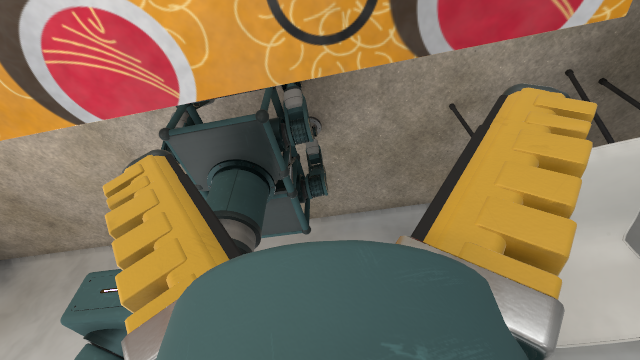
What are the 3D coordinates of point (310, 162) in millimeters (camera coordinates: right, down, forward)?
(-38, -71, 1261)

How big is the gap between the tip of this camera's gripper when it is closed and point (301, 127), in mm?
771

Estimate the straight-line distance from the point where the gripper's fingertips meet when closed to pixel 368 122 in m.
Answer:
1.28

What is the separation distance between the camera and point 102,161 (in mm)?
1516

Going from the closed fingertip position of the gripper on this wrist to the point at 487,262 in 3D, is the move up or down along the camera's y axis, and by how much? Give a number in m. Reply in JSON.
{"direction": "down", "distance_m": 0.025}

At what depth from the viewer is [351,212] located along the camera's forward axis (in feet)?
5.80

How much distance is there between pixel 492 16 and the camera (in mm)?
386

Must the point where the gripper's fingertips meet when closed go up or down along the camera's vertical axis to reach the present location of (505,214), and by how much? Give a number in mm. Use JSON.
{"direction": "down", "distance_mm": 17}

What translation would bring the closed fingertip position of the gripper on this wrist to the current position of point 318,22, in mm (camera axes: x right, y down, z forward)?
(-6, -187, 274)

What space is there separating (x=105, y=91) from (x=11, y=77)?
12.5 centimetres

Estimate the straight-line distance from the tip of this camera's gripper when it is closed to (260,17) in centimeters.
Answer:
34.0

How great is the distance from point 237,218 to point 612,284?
124.2 centimetres

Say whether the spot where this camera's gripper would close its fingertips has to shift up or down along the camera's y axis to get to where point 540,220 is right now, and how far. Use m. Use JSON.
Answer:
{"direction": "down", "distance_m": 0.018}

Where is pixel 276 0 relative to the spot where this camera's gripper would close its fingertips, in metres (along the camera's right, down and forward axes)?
(-0.056, -0.205, 0.257)

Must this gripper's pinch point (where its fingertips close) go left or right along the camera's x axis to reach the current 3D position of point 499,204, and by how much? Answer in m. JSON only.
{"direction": "right", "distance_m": 0.034}

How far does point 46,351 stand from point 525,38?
252.3cm

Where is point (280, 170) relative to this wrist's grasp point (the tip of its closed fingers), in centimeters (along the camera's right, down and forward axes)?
(-11.6, -1.7, 76.8)

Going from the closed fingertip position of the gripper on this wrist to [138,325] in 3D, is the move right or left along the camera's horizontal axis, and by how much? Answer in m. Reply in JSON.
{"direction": "left", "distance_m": 0.040}

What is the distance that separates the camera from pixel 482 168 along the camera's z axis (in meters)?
0.07

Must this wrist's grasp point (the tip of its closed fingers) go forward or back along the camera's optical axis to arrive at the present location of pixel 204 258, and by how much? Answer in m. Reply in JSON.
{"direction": "back", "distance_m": 0.046}
